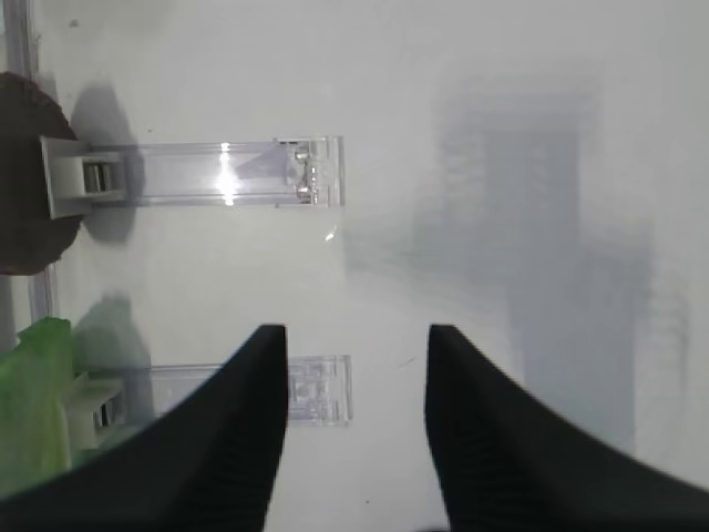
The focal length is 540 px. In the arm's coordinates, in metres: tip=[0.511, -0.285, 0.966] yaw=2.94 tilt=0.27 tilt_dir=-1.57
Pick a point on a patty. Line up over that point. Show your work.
Patty: pixel (22, 177)
Spot straight below the gripper: (371, 256)
Gap right in the picture ≈ -0.152 m
Gap up in the picture ≈ 0.040 m
Picture right, in the arm's axes = (cos(yaw), sin(yaw)) = (cos(2.94), sin(2.94)) = (-0.980, 0.200)
Picture up, in the arm's axes = (-sin(yaw), cos(yaw)) = (-0.200, -0.980)
Move = gap right × picture right + gap up × picture up = -0.152 × (-0.980, 0.200) + 0.040 × (-0.200, -0.980) = (0.141, -0.070) m
Target = tip + move = (0.511, -0.285) + (0.141, -0.070) = (0.652, -0.355) m
Length of the move = √(0.141² + (-0.070)²) = 0.157 m
Already lined up (within 0.02 m)? 0.157 ≥ 0.02, so no
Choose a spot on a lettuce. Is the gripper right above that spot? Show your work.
Lettuce: pixel (34, 399)
Spot straight below the gripper: (371, 256)
Gap right in the picture ≈ -0.151 m
Gap up in the picture ≈ -0.059 m
Picture right, in the arm's axes = (cos(yaw), sin(yaw)) = (cos(2.94), sin(2.94)) = (-0.980, 0.200)
Picture up, in the arm's axes = (-sin(yaw), cos(yaw)) = (-0.200, -0.980)
Move = gap right × picture right + gap up × picture up = -0.151 × (-0.980, 0.200) + (-0.059) × (-0.200, -0.980) = (0.160, 0.028) m
Target = tip + move = (0.511, -0.285) + (0.160, 0.028) = (0.671, -0.257) m
Length of the move = √(0.160² + 0.028²) = 0.162 m
Lined up (within 0.02 m)? 0.162 ≥ 0.02, so no
